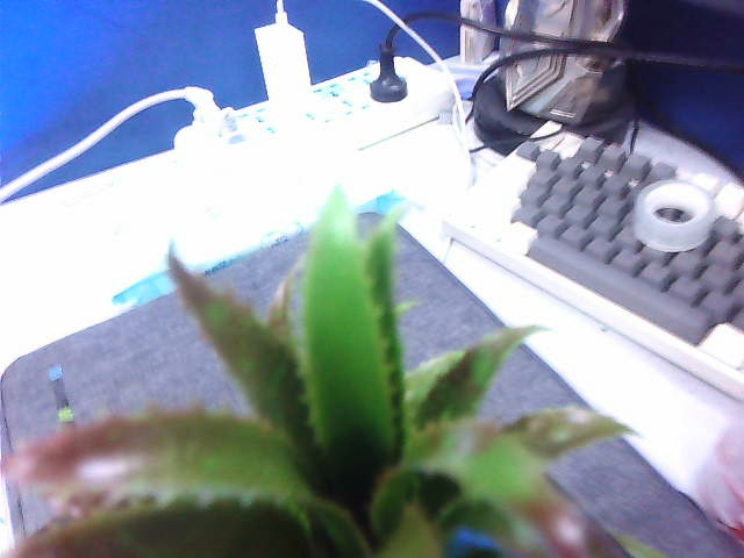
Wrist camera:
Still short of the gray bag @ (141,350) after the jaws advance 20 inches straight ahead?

No

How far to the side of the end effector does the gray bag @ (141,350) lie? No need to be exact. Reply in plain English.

Looks like 5 inches to the left.

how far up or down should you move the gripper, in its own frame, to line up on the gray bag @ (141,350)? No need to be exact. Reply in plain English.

You'd move 5 inches down.

